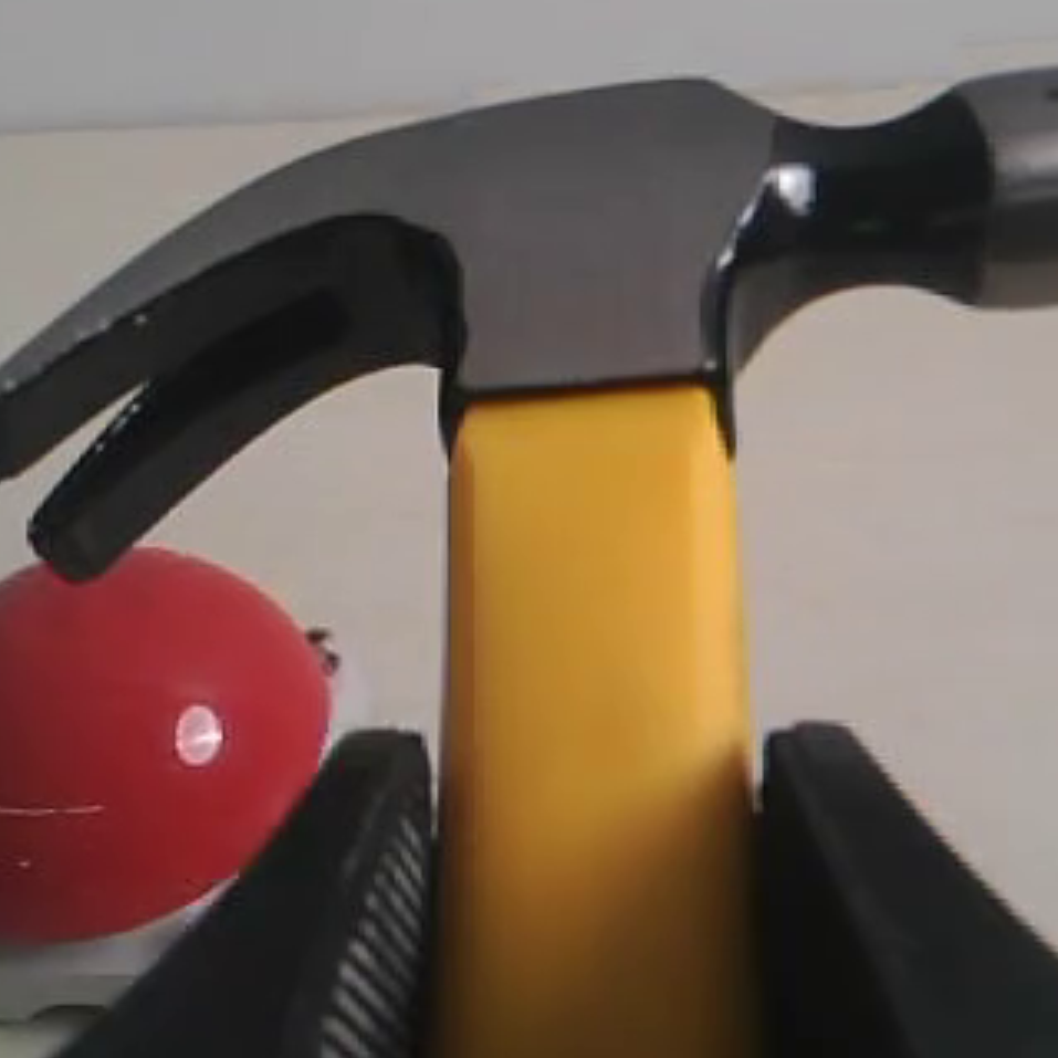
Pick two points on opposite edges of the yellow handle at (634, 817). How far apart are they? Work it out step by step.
True size ~ 1.9 cm
Opposite edges: (442, 817), (751, 817)
Apparent size = 751 - 442 = 309 px
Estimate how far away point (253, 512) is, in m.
0.450
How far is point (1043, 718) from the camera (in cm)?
37.7
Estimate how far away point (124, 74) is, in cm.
59.1
